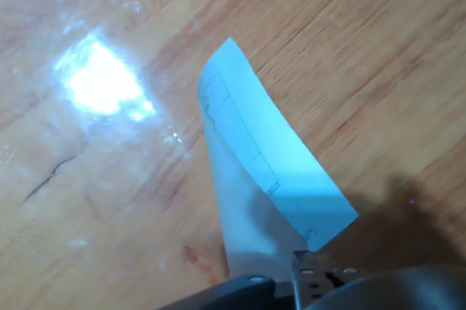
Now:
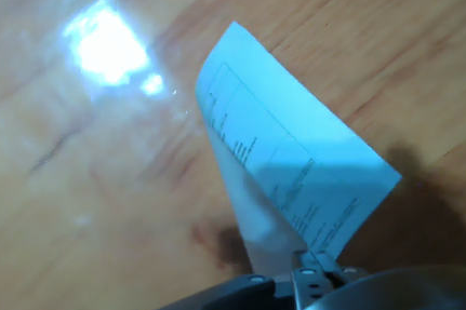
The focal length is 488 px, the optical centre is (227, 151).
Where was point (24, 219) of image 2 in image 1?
[21, 245]
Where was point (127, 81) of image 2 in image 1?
[117, 110]
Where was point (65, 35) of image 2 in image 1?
[56, 69]
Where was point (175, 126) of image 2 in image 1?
[164, 150]
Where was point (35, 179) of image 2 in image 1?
[31, 206]
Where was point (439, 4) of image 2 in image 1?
[410, 25]
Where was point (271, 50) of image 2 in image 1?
[256, 72]
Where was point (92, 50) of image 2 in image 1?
[83, 81]
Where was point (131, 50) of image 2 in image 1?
[120, 81]
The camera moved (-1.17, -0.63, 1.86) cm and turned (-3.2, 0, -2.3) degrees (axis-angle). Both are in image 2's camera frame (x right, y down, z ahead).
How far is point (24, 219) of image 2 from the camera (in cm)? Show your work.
In image 1: (21, 245)
Lens distortion: small
Corrected for the turn = (21, 245) rotated by (3.2, 0, 2.3) degrees = (20, 209)
Disparity in y = 209 - 219 = -10 px
Pixels from centre = 209 - 151 = 58 px
Depth = (focal length × move down - pixels from centre × move ahead) / disparity = (488 × (-0.63) - 58 × 1.86) / (-10) = (-307.44 - 107.88) / (-10) = -415.32 / (-10) = 41.5 cm
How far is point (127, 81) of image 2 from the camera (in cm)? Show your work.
In image 1: (117, 110)
Lens distortion: small
Corrected for the turn = (117, 110) rotated by (3.2, 0, 2.3) degrees = (119, 78)
Disparity in x = 119 - 127 = -8 px, too small to triangulate
Depth by eye ≈ 42.1 cm
